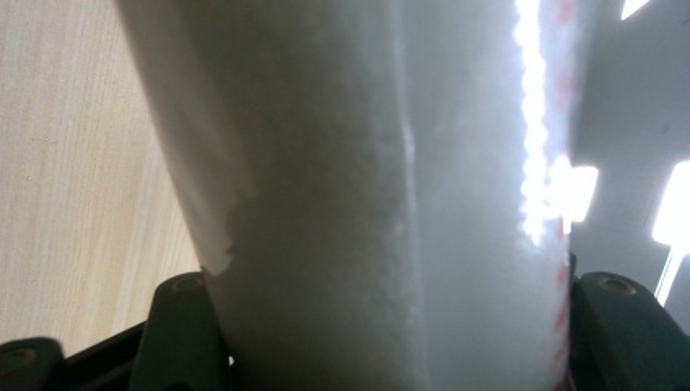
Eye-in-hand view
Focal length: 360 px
[request] How far away does the spot at (142, 162) sit from the point where this was shot?
[reply] Approximately 20.9 centimetres.
[request] If I'm looking through this camera, how far away is the spot at (20, 100)?
[reply] Approximately 14.0 centimetres.
[request] Would the spot at (615, 321) be more than 13 centimetres from the camera in this shot?
[reply] No.
[request] What depth would a depth sensor at the camera report for the spot at (160, 334)?
[reply] Approximately 6.4 centimetres.
[request] Please identify which of the spot at (625, 316) and the spot at (65, 342) is nearest the camera.
[reply] The spot at (625, 316).
